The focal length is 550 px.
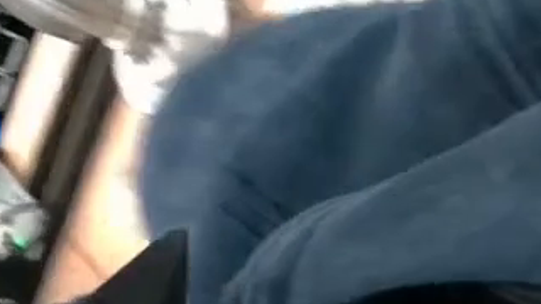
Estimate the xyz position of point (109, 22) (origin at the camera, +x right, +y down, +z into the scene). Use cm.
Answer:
(-11.9, -9.5, 38.6)

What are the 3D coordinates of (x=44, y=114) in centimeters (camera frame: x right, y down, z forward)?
(-25.1, -4.2, 57.4)

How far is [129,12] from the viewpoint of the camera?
15.62 inches

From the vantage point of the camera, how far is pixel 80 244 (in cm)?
52.1

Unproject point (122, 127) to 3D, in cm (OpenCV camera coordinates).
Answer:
(-14.3, -2.3, 50.8)

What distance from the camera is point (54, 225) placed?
53.5cm

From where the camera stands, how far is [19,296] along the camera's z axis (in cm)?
53.1

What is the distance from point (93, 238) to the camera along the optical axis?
509 mm

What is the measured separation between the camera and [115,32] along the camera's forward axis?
1.303 ft

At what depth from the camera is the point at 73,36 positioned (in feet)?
1.244

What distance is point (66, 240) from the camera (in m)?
0.535

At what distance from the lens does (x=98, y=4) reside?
1.220 ft
